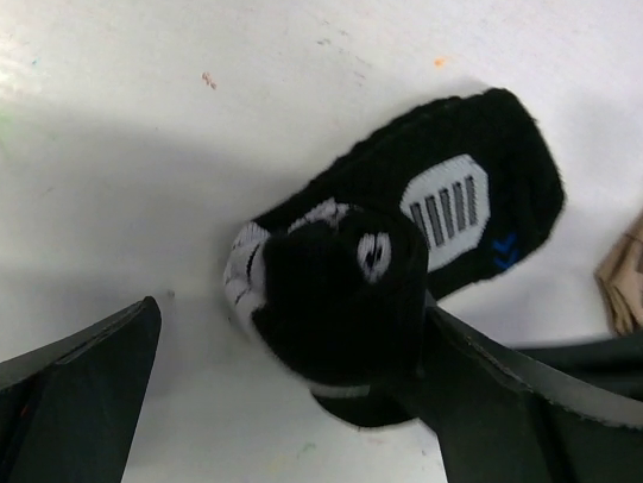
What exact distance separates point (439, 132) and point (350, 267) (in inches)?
3.44

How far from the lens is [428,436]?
0.853 ft

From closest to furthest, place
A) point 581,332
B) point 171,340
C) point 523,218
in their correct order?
1. point 171,340
2. point 523,218
3. point 581,332

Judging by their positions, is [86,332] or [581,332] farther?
[581,332]

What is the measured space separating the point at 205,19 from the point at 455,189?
12.1cm

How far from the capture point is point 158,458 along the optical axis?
0.571ft

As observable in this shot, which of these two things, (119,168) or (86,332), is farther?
(119,168)

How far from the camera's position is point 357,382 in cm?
15.1

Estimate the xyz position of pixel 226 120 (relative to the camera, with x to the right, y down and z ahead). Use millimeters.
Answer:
(-34, -42, 165)

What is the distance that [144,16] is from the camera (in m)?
0.144

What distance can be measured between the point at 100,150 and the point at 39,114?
0.019m

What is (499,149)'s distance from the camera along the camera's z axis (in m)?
0.216

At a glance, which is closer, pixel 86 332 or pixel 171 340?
pixel 86 332

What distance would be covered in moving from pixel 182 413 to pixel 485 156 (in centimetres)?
16.9

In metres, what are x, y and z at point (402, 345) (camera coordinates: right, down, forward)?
(0.025, 0.033, 0.146)

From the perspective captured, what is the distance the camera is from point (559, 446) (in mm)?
69

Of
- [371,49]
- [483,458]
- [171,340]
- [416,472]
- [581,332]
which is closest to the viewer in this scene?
[483,458]

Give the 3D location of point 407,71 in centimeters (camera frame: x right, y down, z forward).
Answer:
(3.7, -7.3, 20.3)

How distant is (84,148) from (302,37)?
87mm

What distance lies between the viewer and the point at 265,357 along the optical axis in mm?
192

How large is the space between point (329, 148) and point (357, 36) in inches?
1.76

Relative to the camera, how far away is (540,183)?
0.232 meters

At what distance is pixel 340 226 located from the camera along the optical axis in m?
0.153
